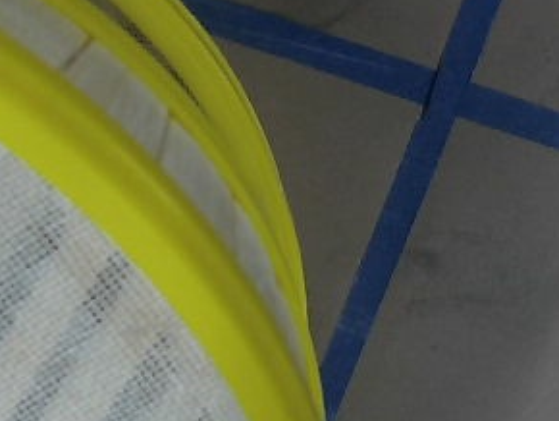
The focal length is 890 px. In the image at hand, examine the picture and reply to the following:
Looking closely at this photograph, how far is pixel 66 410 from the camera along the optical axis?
15.1 centimetres

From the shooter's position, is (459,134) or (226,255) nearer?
(226,255)

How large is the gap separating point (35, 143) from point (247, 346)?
36 millimetres

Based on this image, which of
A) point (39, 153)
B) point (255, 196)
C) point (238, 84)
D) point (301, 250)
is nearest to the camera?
point (39, 153)

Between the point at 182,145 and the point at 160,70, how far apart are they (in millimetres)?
33

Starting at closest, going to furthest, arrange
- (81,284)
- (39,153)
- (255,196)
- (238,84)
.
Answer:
1. (39,153)
2. (81,284)
3. (255,196)
4. (238,84)

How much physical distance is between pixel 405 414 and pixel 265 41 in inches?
4.74

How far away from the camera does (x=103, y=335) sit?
0.147 meters

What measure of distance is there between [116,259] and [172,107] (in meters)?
0.026

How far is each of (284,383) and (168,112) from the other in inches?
1.73

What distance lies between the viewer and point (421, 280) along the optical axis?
26.2 centimetres

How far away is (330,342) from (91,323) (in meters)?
0.130

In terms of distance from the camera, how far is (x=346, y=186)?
0.253 meters

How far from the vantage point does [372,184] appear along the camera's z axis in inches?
9.98

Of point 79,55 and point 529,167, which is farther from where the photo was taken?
point 529,167

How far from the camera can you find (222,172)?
0.137m

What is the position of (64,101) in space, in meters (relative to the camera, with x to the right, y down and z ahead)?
(-0.025, -0.013, 0.102)

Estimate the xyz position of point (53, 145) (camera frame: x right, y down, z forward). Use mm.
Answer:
(-25, -7, 100)

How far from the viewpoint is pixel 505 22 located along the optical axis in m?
0.244

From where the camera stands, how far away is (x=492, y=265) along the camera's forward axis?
26.2 centimetres

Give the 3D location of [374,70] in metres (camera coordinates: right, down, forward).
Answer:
(0.026, -0.038, 0.245)

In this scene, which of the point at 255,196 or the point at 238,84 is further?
the point at 238,84

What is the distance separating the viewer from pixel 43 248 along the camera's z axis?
0.141 meters
